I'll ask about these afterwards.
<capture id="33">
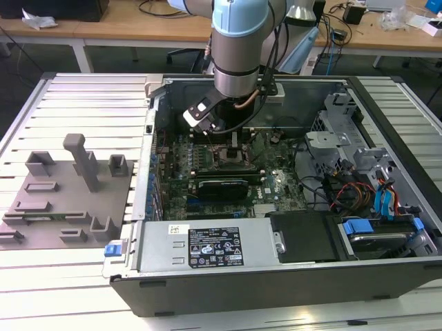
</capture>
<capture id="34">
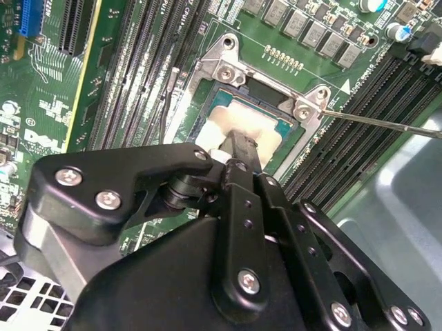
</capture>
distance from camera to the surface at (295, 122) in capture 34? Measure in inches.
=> 6
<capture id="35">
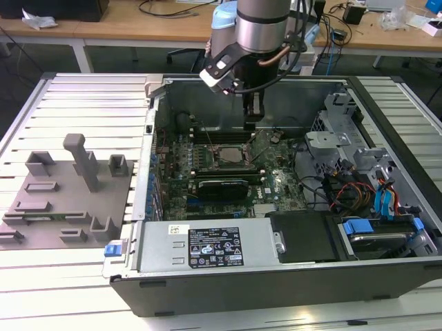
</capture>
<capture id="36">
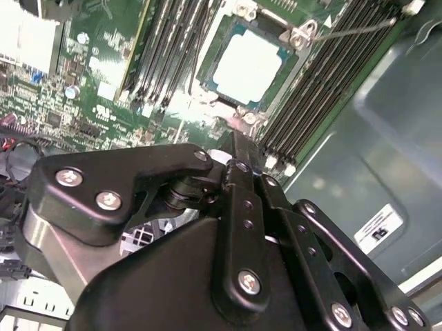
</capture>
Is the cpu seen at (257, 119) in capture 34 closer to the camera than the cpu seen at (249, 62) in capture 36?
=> yes
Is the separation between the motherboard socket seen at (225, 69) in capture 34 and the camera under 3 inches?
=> no
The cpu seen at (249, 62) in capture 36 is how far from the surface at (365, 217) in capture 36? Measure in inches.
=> 5
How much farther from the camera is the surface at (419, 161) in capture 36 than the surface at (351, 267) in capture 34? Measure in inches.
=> 2
